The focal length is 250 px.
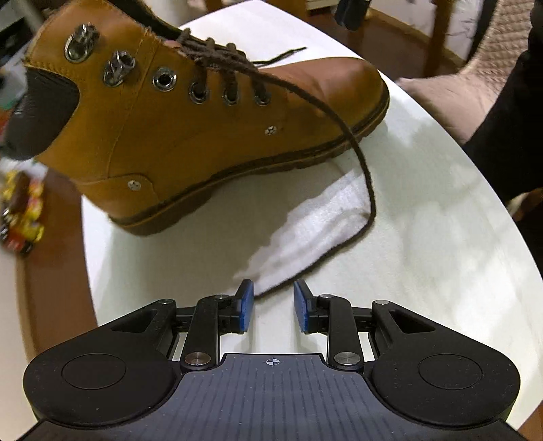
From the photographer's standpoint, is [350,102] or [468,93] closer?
[350,102]

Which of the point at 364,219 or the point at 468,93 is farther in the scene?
the point at 468,93

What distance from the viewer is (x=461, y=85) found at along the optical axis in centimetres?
55.4

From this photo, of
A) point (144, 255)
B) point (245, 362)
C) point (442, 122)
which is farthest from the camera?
point (442, 122)

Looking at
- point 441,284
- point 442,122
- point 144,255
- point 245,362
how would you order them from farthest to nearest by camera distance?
point 442,122 > point 144,255 > point 441,284 > point 245,362

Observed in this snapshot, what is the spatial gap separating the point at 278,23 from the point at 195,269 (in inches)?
17.43

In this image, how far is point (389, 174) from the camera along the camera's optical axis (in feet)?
0.729

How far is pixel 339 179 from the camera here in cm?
23.1

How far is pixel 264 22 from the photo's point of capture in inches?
14.72

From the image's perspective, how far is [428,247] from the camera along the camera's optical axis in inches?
7.64

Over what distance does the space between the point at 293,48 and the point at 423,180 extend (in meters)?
0.280

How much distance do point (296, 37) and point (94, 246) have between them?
0.432m

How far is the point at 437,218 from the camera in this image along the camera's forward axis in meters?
0.199

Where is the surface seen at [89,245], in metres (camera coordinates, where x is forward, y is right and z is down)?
(0.260, -0.227, 0.028)

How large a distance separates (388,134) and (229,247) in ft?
0.645

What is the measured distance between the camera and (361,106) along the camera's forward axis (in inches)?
8.19

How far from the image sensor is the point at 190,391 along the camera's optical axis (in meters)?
0.052

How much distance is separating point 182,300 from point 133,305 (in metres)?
0.060

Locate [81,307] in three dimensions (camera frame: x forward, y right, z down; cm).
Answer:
(97.7, -95.7, 43.0)

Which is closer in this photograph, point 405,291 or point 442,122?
point 405,291

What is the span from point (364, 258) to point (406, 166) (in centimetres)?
10.2

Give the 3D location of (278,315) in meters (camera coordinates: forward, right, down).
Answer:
(0.198, 0.007, 0.075)

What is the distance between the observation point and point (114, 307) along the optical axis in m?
0.225
